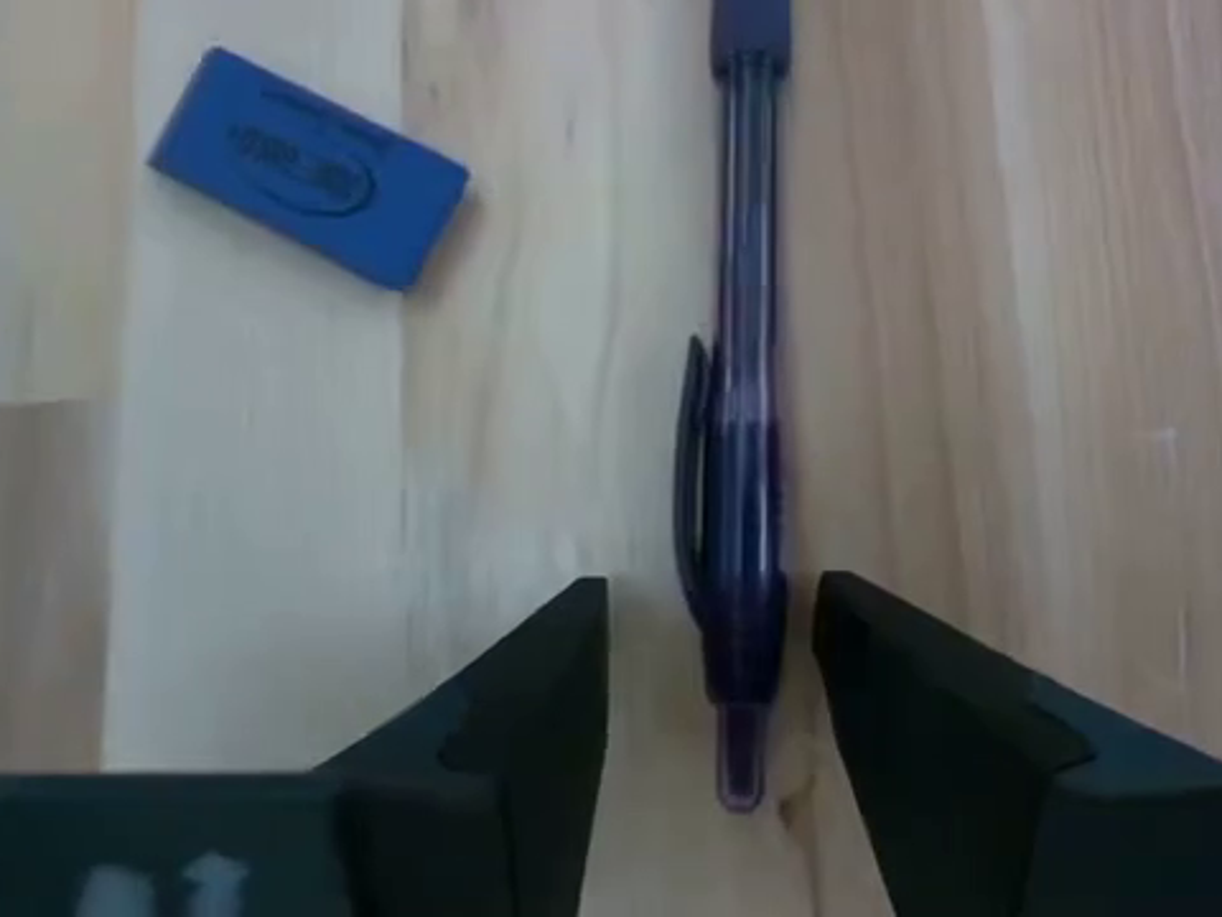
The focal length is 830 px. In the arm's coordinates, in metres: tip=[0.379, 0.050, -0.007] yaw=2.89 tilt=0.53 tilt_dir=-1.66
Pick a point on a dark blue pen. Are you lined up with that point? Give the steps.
Dark blue pen: pixel (742, 459)
Spot straight below the gripper: (711, 610)
Offset right in the image ≈ 0.004 m
Offset up in the image ≈ 0.020 m
Image right, in the arm's axes = (cos(yaw), sin(yaw)) = (cos(2.89), sin(2.89)) = (-0.969, 0.249)
Image up, in the arm's axes = (-sin(yaw), cos(yaw)) = (-0.249, -0.969)
Move = offset right × image right + offset up × image up = 0.004 × (-0.969, 0.249) + 0.020 × (-0.249, -0.969) = (-0.009, -0.018) m
Goal = tip + move = (0.379, 0.050) + (-0.009, -0.018) = (0.370, 0.032) m
Length of the move = √((-0.009)² + (-0.018)²) = 0.02012 m
Lined up (within 0.02 m)? 0.02012 ≥ 0.02, so no
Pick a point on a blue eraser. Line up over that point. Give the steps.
Blue eraser: pixel (309, 174)
Spot straight below the gripper: (711, 610)
Offset right in the image ≈ -0.056 m
Offset up in the image ≈ 0.062 m
Image right, in the arm's axes = (cos(yaw), sin(yaw)) = (cos(2.89), sin(2.89)) = (-0.969, 0.249)
Image up, in the arm's axes = (-sin(yaw), cos(yaw)) = (-0.249, -0.969)
Move = offset right × image right + offset up × image up = -0.056 × (-0.969, 0.249) + 0.062 × (-0.249, -0.969) = (0.039, -0.074) m
Goal = tip + move = (0.379, 0.050) + (0.039, -0.074) = (0.418, -0.024) m
Length of the move = √(0.039² + (-0.074)²) = 0.084 m
Lined up already (within 0.02 m)? 0.084 ≥ 0.02, so no
